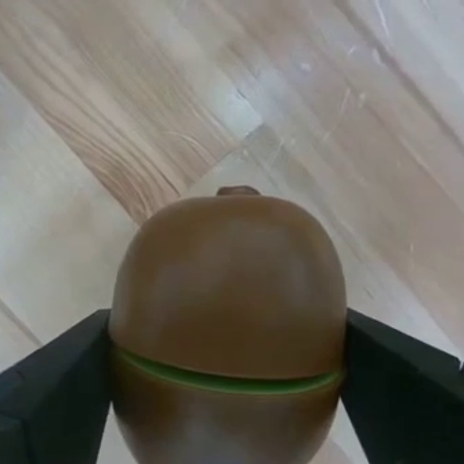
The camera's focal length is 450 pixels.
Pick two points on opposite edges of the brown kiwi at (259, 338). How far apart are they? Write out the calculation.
Physical size ≈ 4.6 cm
Edge pixels: (111, 338), (344, 338)
Size in pixels = 344 - 111 = 233 px
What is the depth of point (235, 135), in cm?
12.1
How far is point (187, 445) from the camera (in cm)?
8.2
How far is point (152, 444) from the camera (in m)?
0.086
